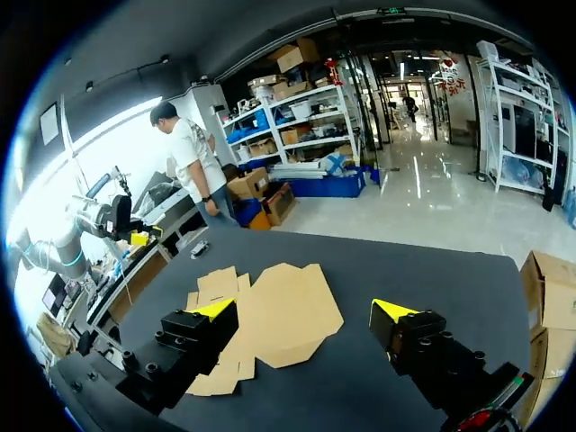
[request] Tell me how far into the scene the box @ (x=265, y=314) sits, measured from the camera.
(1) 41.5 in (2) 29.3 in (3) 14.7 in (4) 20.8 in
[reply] 3
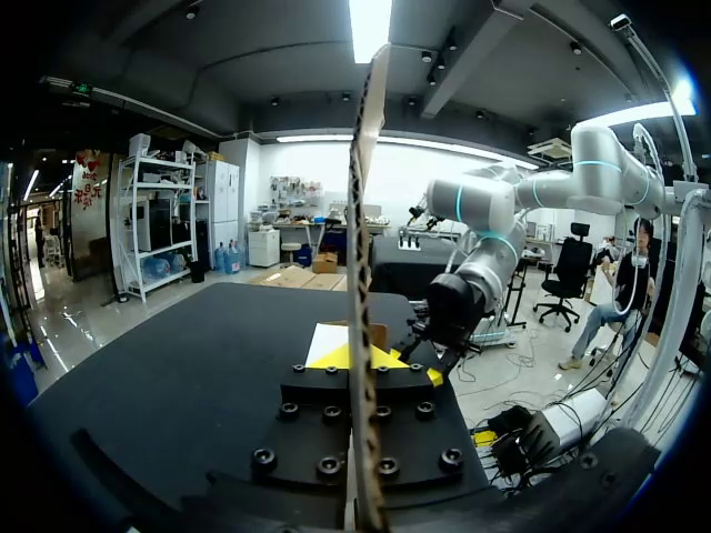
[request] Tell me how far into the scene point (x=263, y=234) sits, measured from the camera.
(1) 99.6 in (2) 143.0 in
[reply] 2
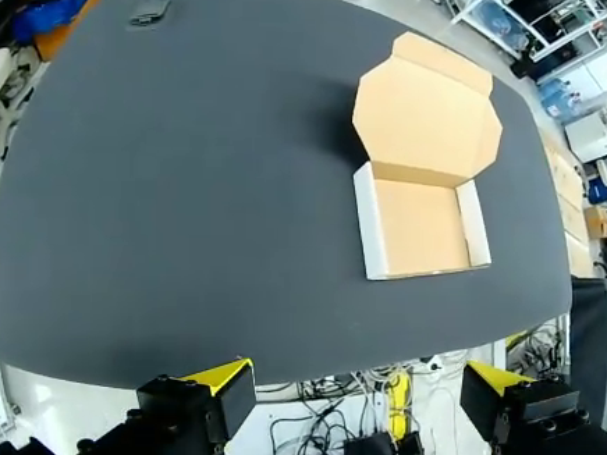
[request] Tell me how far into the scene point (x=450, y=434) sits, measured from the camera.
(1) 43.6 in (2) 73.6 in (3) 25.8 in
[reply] 1
